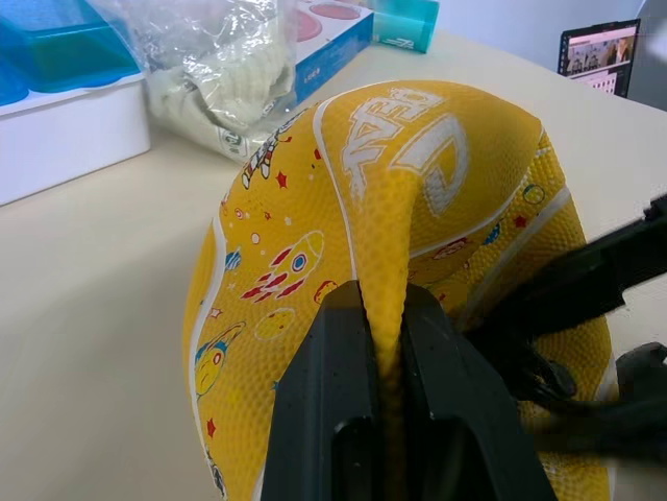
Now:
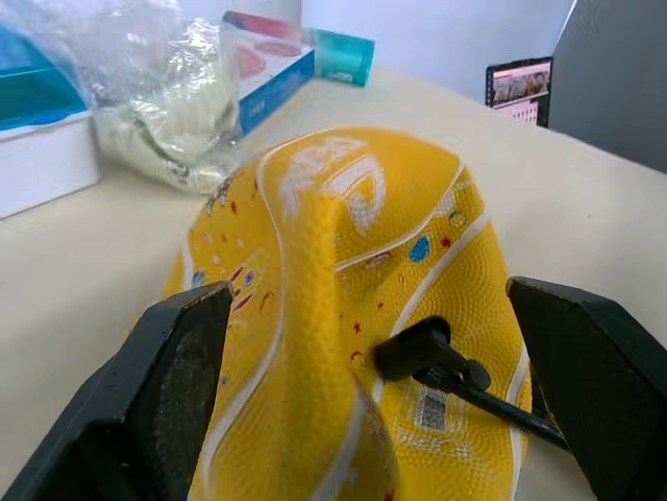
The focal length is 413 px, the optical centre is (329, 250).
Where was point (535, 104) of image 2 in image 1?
[613, 75]
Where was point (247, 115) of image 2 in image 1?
[302, 81]
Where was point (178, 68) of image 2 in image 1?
[233, 26]
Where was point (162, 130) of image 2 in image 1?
[214, 95]
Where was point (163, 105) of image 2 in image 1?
[216, 67]
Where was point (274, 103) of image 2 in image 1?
[330, 70]
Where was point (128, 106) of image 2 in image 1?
[181, 68]
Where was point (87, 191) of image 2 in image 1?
[138, 159]
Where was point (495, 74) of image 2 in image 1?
[571, 40]
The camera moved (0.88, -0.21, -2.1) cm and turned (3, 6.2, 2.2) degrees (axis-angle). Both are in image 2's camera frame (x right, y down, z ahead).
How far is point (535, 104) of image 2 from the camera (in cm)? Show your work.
Same point in image 1: (613, 75)
Lens distortion: too large to triangulate
Depth by eye ≈ 88.1 cm
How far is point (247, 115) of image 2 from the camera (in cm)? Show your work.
Same point in image 1: (302, 81)
Lens distortion: small
With the camera's turn undone = (302, 81) rotated by (-3, -6.2, -2.2) degrees = (252, 106)
Shift in y = 106 − 115 = -9 px, too small to triangulate
Depth by eye ≈ 42.0 cm
